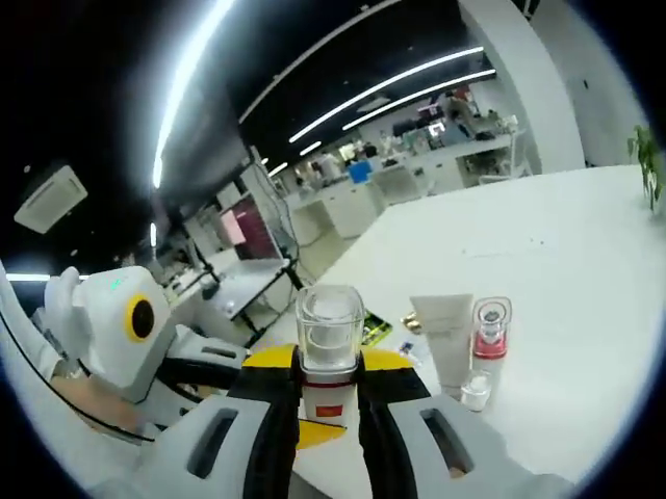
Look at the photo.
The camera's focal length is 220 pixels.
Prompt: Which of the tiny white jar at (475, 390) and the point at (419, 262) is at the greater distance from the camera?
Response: the point at (419, 262)

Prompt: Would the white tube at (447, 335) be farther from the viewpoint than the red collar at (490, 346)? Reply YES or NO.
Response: YES

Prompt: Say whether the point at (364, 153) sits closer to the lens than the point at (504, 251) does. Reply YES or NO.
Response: NO

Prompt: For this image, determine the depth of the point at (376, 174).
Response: about 199.4 cm

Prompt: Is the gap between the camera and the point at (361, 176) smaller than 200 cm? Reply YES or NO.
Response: NO

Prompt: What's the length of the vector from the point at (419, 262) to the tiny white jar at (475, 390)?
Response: about 47.1 cm

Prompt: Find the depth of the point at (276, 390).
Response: about 6.6 cm

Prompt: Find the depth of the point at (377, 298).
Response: about 53.1 cm

